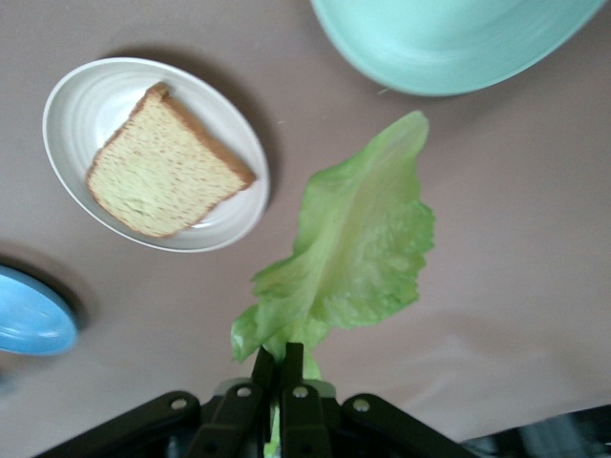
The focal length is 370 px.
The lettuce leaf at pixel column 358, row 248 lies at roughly 13.7 cm from the camera.
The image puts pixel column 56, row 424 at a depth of 82.7 cm.
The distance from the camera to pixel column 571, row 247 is 39.8 cm.
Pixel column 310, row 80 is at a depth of 30.2 cm.
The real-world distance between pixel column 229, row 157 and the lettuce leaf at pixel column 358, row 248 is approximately 22.9 cm.
